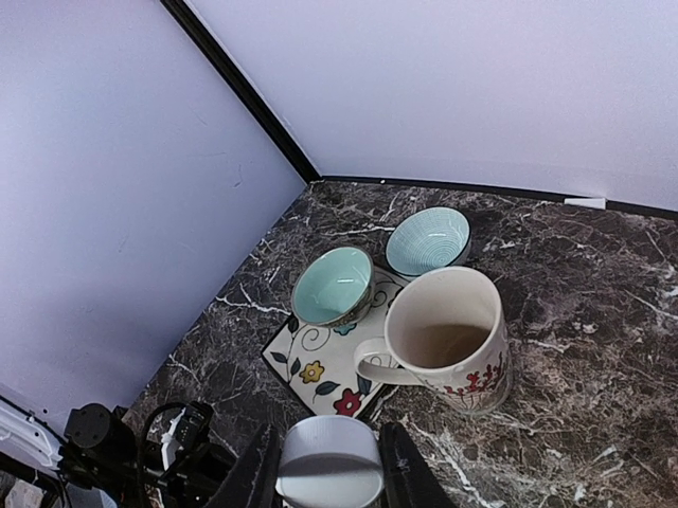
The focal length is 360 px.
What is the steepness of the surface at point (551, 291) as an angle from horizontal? 0°
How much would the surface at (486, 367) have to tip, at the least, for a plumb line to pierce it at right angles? 88°
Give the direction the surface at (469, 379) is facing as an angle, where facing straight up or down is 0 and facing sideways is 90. 87°
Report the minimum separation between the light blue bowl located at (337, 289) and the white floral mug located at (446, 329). 3.9 in
